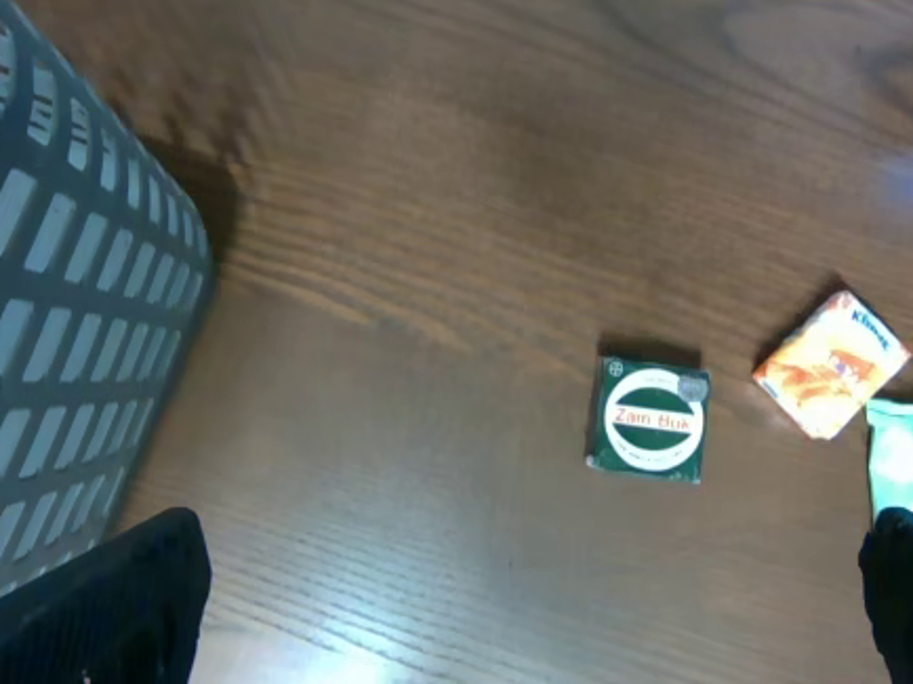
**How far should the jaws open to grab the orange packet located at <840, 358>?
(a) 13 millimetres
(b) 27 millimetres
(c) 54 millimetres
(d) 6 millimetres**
c

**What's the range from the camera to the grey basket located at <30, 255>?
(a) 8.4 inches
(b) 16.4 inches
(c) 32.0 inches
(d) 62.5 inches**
a

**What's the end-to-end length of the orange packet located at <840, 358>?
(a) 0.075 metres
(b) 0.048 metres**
a

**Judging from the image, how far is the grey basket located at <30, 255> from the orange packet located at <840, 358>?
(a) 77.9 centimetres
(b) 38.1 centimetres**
b

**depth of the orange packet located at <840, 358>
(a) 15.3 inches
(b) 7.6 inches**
a

